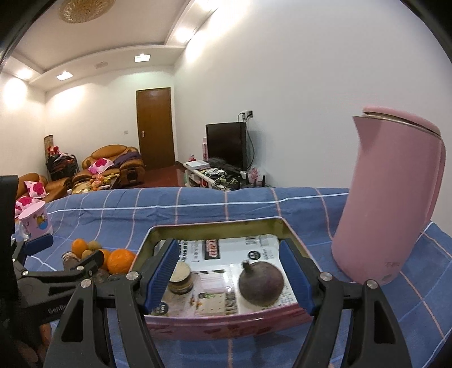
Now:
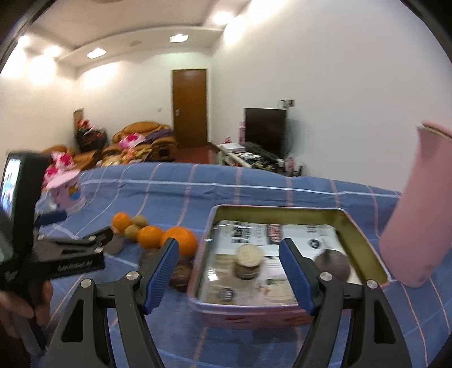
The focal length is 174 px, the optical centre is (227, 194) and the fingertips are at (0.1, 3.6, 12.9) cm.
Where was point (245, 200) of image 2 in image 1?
[184, 219]
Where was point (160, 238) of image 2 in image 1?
[107, 261]
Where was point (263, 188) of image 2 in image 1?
[200, 206]
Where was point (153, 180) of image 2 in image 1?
[105, 207]
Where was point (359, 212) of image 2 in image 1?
[307, 216]
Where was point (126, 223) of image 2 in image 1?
[83, 248]
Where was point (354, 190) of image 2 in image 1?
[298, 195]
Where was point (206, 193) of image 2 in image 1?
[149, 215]
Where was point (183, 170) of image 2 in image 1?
[131, 195]
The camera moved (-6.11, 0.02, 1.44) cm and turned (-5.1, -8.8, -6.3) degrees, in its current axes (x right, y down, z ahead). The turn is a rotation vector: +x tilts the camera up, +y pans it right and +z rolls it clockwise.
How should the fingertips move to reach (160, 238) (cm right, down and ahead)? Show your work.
In image 1: (107, 261)
Lens distortion: too large to triangulate
Estimated depth ≈ 21.7 cm
Right of the camera ≈ -9.1 cm
Down from the camera ≈ 5.9 cm
Offset = (right, down, depth) - fingertips = (-9.1, 5.9, 21.7) - (0.1, 3.6, 12.9) = (-9.2, 2.3, 8.8) cm
If I closed now, would that point be between the fingertips? no
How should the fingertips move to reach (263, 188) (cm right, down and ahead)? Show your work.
In image 1: (200, 206)
Lens distortion: small
Corrected for the turn = (200, 206) rotated by (5.1, 8.8, 6.3) degrees = (227, 189)
Shift in x = 227 - 263 = -36 px
Pixels from centre = 227 - 227 = 0 px
Depth = (focal length * move right - pixels from centre * move ahead) / shift = (174 * (-6.11) - 0 * 1.44) / (-36) = (-1063.14 - 0) / (-36) = -1063.14 / (-36) = 29.5 cm
Right of the camera = (x - centre x) * depth / focal length = (263 - 227) * 29.5 / 174 = 6.1 cm
Down from the camera = (y - centre y) * depth / focal length = (188 - 194) * 29.5 / 174 = -1.0 cm
Offset = (right, down, depth) - fingertips = (6.1, -1.0, 29.5) - (0.1, 3.6, 12.9) = (6.0, -4.6, 16.6) cm
If I closed now, would that point be between the fingertips? no
